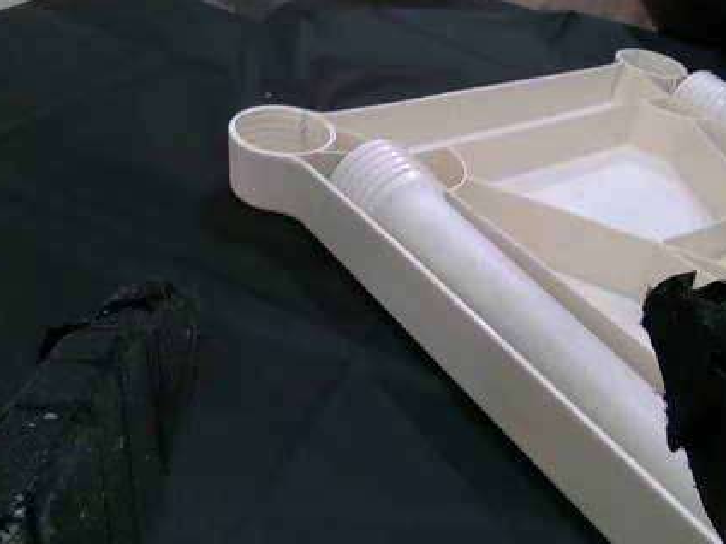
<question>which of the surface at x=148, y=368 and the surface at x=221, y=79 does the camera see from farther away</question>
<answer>The surface at x=221, y=79.</answer>
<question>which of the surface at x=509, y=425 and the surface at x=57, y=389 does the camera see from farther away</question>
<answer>The surface at x=509, y=425.</answer>
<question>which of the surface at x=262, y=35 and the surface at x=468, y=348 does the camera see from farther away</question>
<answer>The surface at x=262, y=35.</answer>
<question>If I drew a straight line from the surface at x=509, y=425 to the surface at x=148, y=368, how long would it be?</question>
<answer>19.9 centimetres.</answer>
